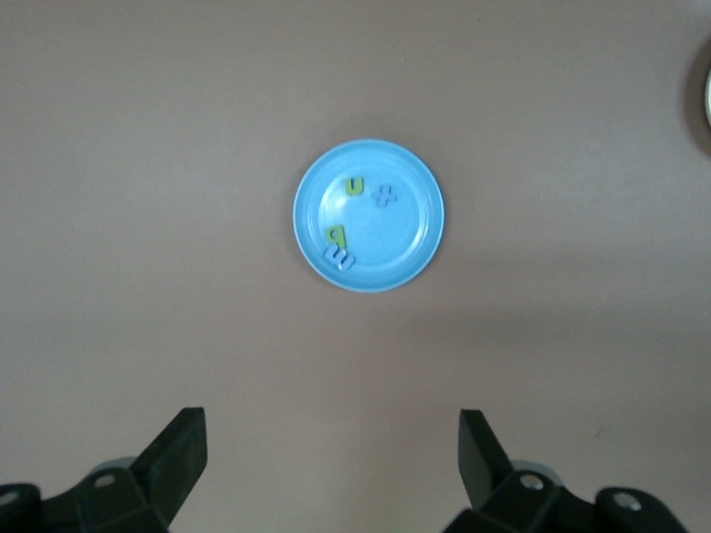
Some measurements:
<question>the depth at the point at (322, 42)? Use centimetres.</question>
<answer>56.5 cm</answer>
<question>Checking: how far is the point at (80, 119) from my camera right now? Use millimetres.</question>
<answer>583 mm</answer>
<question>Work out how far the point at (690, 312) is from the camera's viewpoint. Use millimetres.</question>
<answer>605 mm</answer>
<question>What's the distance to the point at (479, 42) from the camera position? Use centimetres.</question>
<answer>56.2 cm</answer>
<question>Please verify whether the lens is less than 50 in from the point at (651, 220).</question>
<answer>Yep</answer>
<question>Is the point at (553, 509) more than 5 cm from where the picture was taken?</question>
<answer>Yep</answer>
